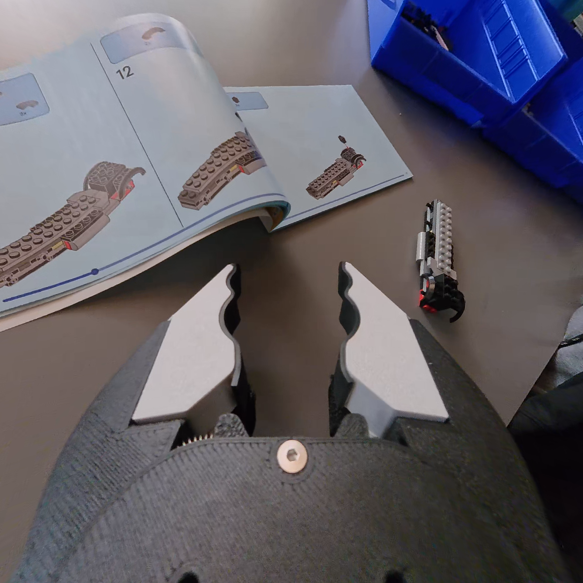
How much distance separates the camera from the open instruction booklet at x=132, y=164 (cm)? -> 12.7
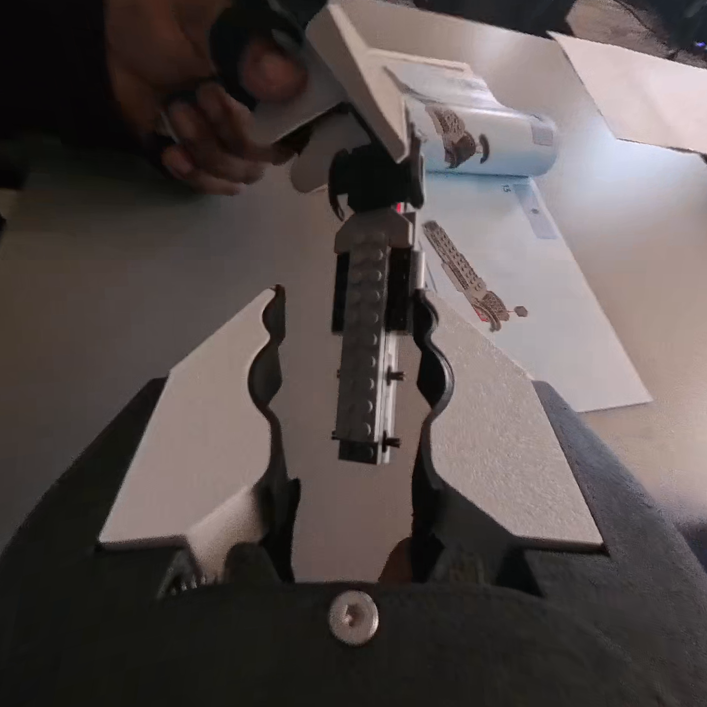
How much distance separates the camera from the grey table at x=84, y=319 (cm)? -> 20.4
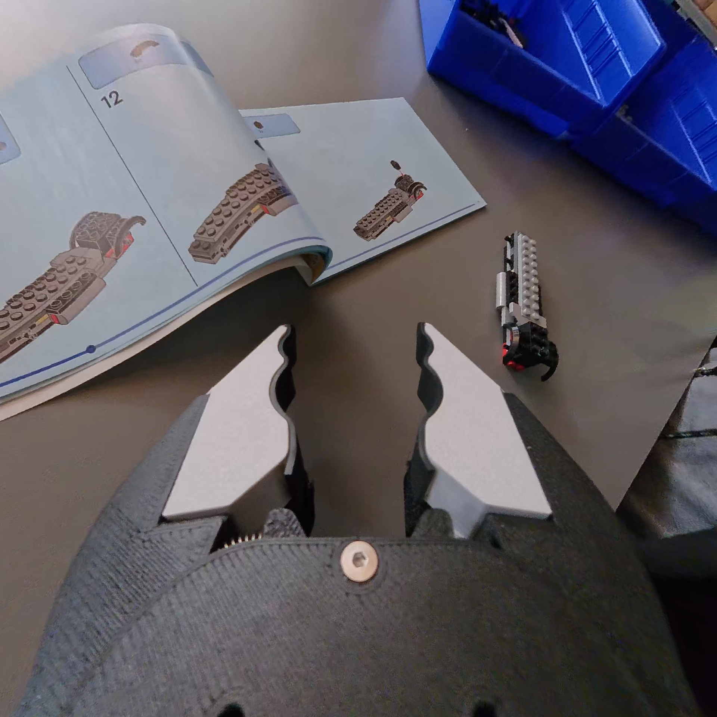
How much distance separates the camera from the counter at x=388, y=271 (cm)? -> 19.9
